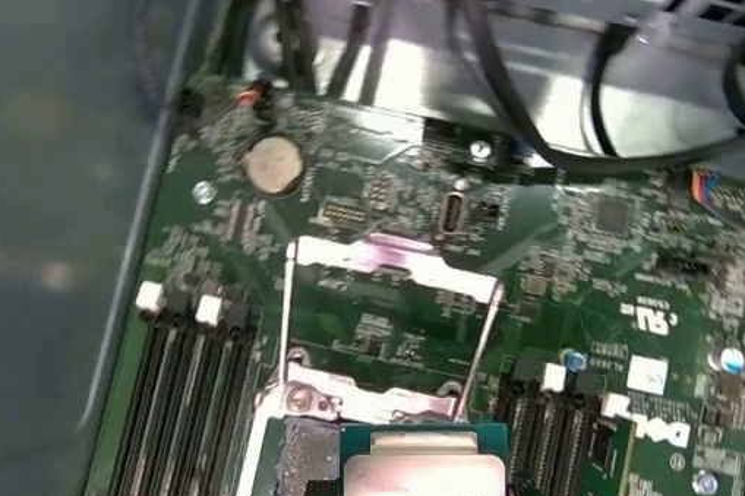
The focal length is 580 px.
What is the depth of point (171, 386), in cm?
20.1
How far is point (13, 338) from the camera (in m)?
0.151
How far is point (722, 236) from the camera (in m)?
0.209
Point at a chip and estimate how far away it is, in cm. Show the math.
Position in the image: (614, 209)
Edges: (609, 233), (615, 197)
Span in the image = √((615 − 609)² + (233 − 197)²) = 36 px
Physical span ≈ 1.3 cm
Distance from the camera = focal length × physical span / span in the image = 580 × 1.3 / 36 = 20.9 cm
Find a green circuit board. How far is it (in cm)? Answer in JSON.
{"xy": [622, 275], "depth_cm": 20.8}
